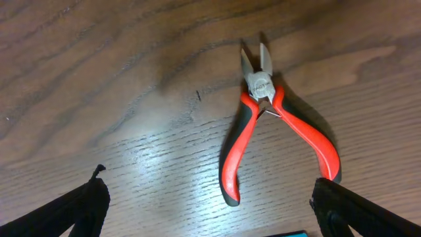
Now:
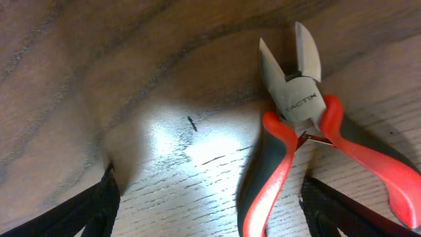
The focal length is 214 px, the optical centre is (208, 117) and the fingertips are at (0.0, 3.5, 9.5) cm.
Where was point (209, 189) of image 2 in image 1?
[203, 145]
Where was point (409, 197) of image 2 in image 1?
[327, 159]
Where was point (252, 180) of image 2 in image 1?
[231, 138]
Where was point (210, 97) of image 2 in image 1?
[212, 80]
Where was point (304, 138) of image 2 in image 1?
[263, 110]
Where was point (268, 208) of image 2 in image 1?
[239, 156]
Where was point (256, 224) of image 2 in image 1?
[229, 172]
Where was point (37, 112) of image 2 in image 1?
[105, 77]
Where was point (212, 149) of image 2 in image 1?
[208, 115]
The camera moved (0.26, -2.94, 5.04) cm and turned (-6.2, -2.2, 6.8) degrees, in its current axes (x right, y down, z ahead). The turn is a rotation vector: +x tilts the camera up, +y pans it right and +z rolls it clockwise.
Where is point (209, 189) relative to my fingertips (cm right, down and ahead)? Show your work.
In image 1: (203, 145)
Lens distortion: small
With the camera's turn undone = (203, 145) rotated by (6.2, 2.2, -6.8) degrees = (213, 122)
Shift in y = 122 - 189 = -67 px
Pixels from centre = 122 - 117 = 5 px
Depth = (focal length · move down - pixels from centre · move ahead) / shift = (214 · (-2.94) - 5 · 5.04) / (-67) = (-629.16 - 25.2) / (-67) = -654.36 / (-67) = 9.8 cm
Right of the camera = (x - centre x) · depth / focal length = (209 - 208) · 9.8 / 214 = 0.0 cm
Down from the camera = (y - centre y) · depth / focal length = (189 - 117) · 9.8 / 214 = 3.3 cm
Offset = (right, down, depth) - fingertips = (0.0, 3.3, 9.8) - (0.0, 3.5, 9.5) = (0.0, -0.2, 0.3) cm
Would the fingertips close on that exact spot? yes
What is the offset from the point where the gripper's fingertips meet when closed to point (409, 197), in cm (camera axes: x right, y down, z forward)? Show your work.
In image 1: (327, 159)
Lens distortion: small
With the camera's turn undone = (327, 159) rotated by (6.2, 2.2, -6.8) degrees = (339, 121)
Shift in y = 121 - 197 = -76 px
Pixels from centre = 121 - 117 = 4 px
Depth = (focal length · move down - pixels from centre · move ahead) / shift = (214 · (-2.94) - 4 · 5.04) / (-76) = (-629.16 - 20.16) / (-76) = -649.32 / (-76) = 8.5 cm
Right of the camera = (x - centre x) · depth / focal length = (409 - 208) · 8.5 / 214 = 8.0 cm
Down from the camera = (y - centre y) · depth / focal length = (197 - 117) · 8.5 / 214 = 3.2 cm
Offset = (right, down, depth) - fingertips = (8.0, 3.2, 8.5) - (0.0, 3.5, 9.5) = (8.0, -0.3, -1.0) cm
Would the fingertips close on that exact spot? no
